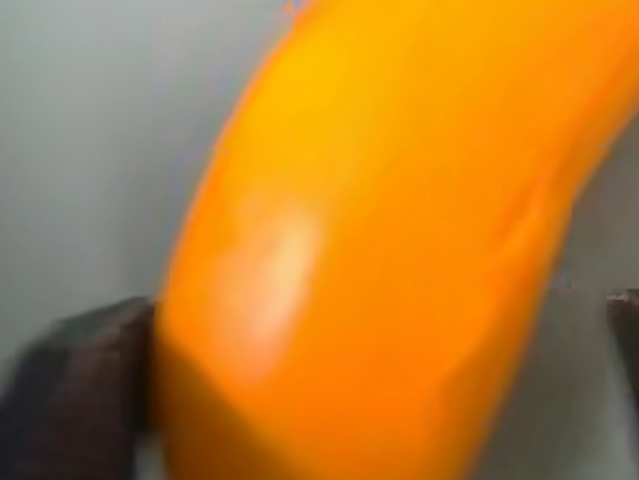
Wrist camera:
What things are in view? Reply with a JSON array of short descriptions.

["curved shiny orange object", "dark blurry shape at the lower left", "dark shape at the right edge", "plain grey background"]

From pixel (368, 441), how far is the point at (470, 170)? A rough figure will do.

About 3 centimeters

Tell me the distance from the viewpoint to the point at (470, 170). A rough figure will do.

About 8 centimeters

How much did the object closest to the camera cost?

The photo can't show what it cost.

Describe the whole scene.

A smooth, shiny, curved orange object fills much of the view, with a bright highlight on its surface. Behind it is a plain grey background, and dark, blurry shapes that may be gripper fingers show at the lower left and right edges. The picture is quite blurry.

